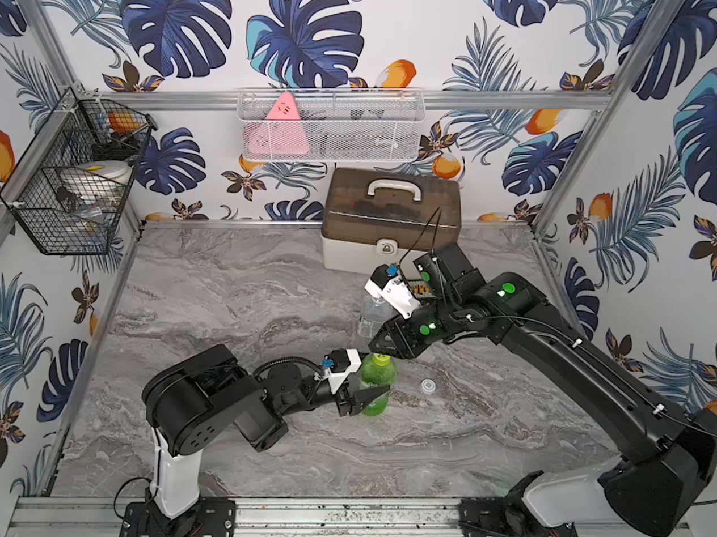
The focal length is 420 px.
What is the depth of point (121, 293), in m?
1.118
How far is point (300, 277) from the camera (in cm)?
112.3
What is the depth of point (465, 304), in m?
0.545
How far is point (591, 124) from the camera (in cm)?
99.7
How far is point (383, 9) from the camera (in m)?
0.820
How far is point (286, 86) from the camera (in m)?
0.950
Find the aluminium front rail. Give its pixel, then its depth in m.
(349, 524), 0.772 m
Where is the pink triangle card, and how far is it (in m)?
(281, 133), 0.914 m
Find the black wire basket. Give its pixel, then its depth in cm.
(68, 192), 84.1 cm
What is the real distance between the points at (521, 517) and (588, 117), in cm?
88.8
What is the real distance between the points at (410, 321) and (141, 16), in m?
0.776
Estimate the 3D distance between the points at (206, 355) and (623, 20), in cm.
101.6
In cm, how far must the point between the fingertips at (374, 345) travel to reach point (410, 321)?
11.1
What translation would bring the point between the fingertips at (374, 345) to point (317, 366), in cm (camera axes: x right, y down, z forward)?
-9.8, 2.6, -4.5
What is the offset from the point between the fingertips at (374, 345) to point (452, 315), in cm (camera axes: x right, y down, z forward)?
7.8, -7.2, -17.9
